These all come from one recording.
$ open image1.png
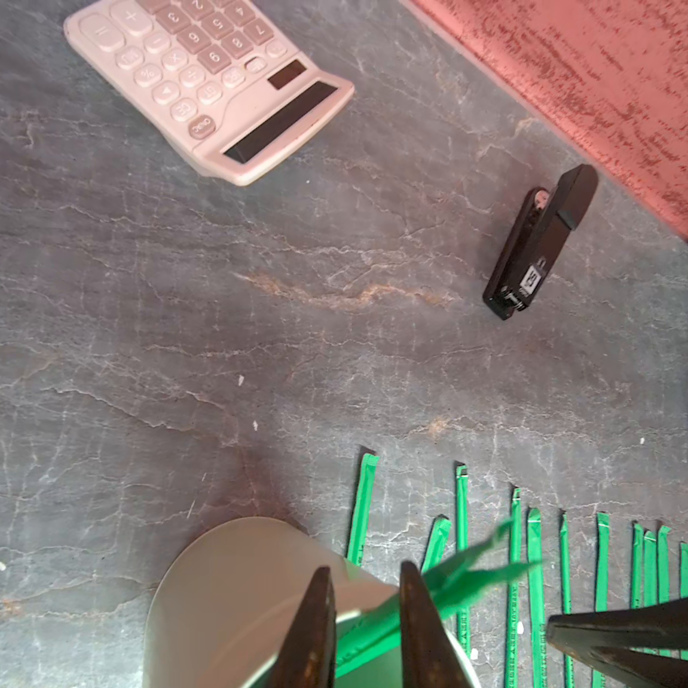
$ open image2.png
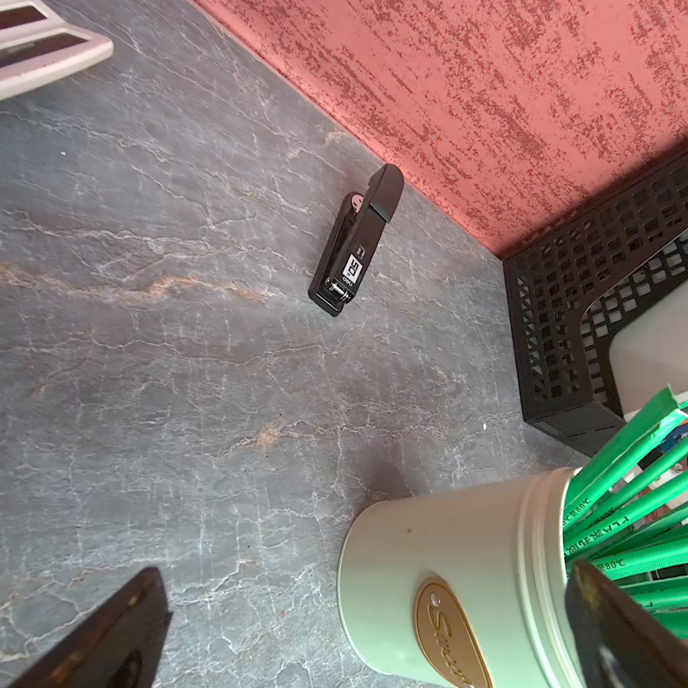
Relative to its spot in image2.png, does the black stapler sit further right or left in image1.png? Right.
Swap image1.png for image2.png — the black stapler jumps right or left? Left.
